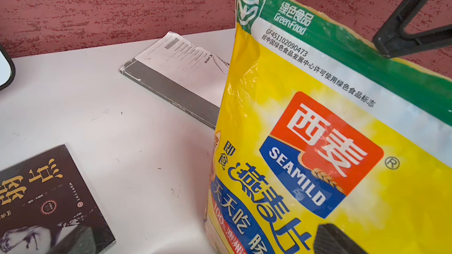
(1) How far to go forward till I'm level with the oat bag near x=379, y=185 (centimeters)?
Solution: Estimated 4.7 cm.
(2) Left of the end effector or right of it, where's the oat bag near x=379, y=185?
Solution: Going by the photo, right.
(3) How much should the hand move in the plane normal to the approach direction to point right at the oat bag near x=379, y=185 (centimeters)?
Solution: Go 11.0 cm right and 2.2 cm down.
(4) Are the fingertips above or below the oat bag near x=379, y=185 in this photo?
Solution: The fingertips appear below the oat bag near x=379, y=185 in the photo.
